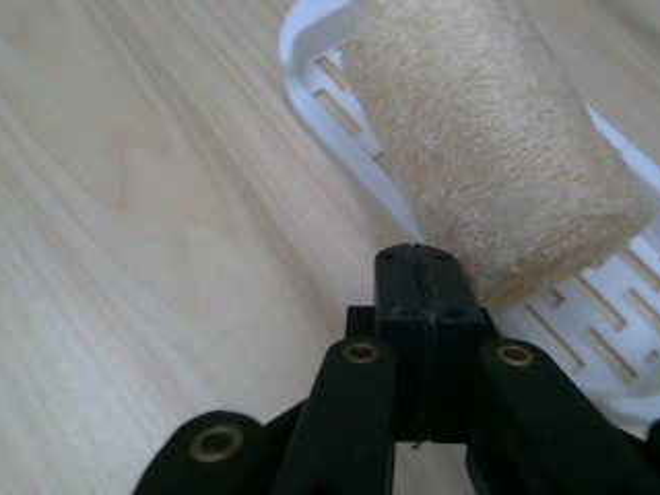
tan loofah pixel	(487, 145)
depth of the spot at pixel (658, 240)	5 in
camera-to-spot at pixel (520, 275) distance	3 in
